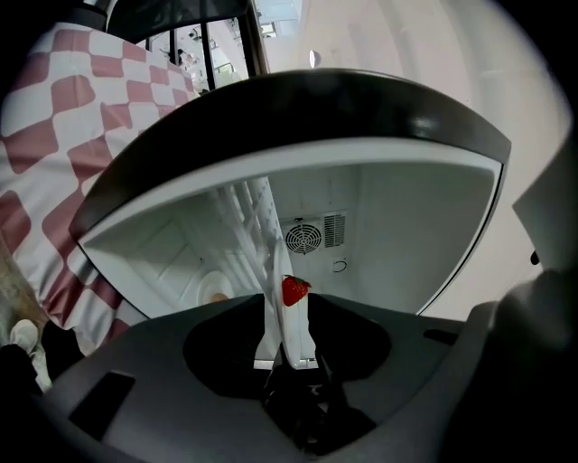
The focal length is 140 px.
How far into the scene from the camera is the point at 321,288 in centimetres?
37.1

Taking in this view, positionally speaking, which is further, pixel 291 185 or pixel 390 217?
pixel 291 185

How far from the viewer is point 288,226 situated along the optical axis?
281 millimetres

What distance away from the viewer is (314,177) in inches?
9.27

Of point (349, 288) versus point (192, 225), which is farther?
point (349, 288)

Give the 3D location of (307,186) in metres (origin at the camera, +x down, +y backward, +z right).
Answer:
(-0.081, -0.245, 0.035)

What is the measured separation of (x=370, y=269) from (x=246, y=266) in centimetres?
31.3

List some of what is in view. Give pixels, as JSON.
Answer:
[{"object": "white plate", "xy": [287, 335]}, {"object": "red strawberry", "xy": [294, 291]}]

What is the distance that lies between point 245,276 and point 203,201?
24.2 centimetres

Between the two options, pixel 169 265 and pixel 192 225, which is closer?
pixel 169 265

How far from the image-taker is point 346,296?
0.333m

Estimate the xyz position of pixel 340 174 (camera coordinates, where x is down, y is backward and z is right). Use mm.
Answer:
(-102, -231, 97)

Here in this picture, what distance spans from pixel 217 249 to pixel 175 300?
6.16 inches

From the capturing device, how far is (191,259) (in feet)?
0.868

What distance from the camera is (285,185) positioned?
0.801 feet

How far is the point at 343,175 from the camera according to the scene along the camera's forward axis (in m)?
0.232

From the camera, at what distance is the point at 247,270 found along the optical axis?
371 millimetres

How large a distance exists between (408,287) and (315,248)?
0.205 metres
